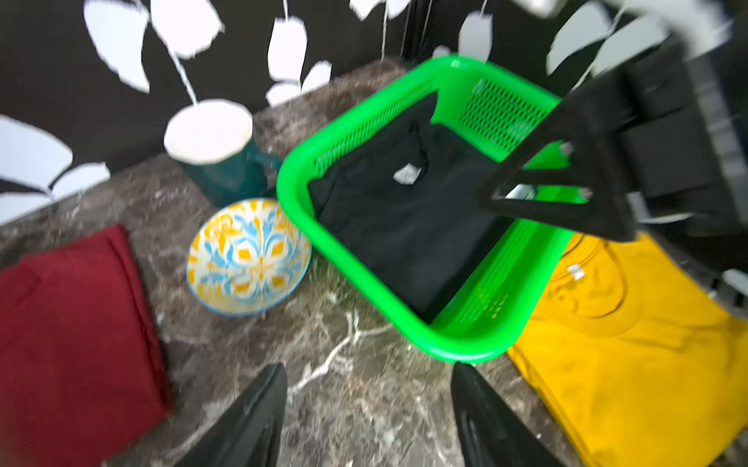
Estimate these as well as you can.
Input: Determine the left-right offset of the patterned bowl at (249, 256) from the fingertips. Answer in mm.
Output: left 139
Input: left or right for the yellow t-shirt at (631, 344)
Output: right
Input: Needed: the hand-frame displacement taking the fingertips to the dark green mug. Answer in mm.
Output: left 144, up 29, forward 193
Input: I need to line up with the red t-shirt at (73, 344). How far sideways? Answer in mm.
Output: left 287
Input: In the photo, does the basket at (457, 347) appear to the left of the hand? (Y/N)
Output: N
Input: how much further does the gripper need to advance to be level with the red t-shirt at (73, 344)
Answer in mm. Number only.
Output: 117
